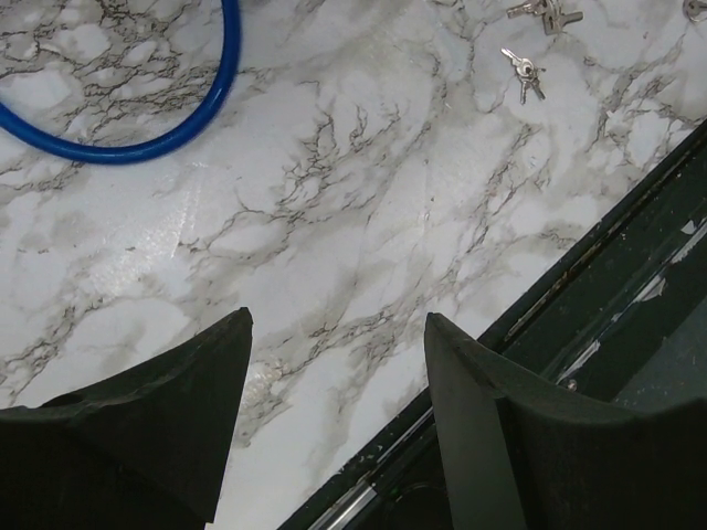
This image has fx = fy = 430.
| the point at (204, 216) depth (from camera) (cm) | 31.5 |
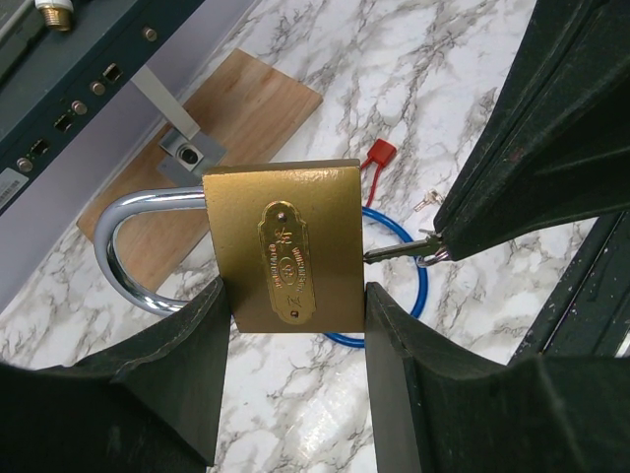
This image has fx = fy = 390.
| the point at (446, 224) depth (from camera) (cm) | 13.0 |
